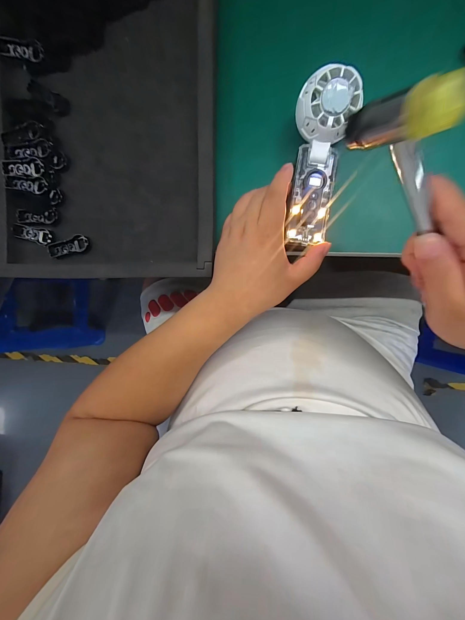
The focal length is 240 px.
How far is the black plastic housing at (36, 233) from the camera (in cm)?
31.7
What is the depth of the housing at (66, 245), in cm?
30.9
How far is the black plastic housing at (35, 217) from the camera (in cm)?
31.5
